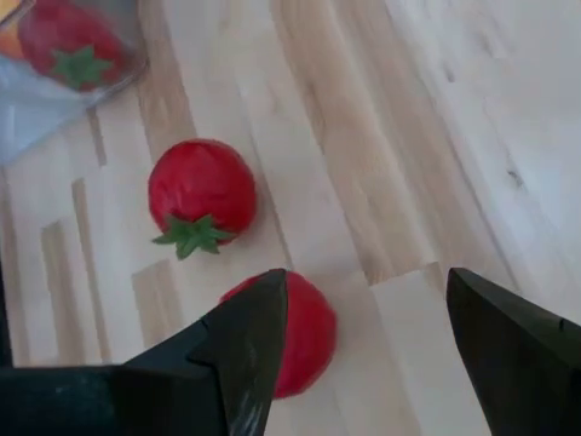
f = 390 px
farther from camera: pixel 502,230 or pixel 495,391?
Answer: Pixel 502,230.
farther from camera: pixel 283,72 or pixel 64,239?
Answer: Pixel 64,239.
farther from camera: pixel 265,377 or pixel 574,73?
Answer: Pixel 574,73.
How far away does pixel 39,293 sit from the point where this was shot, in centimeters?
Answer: 36.1 cm.
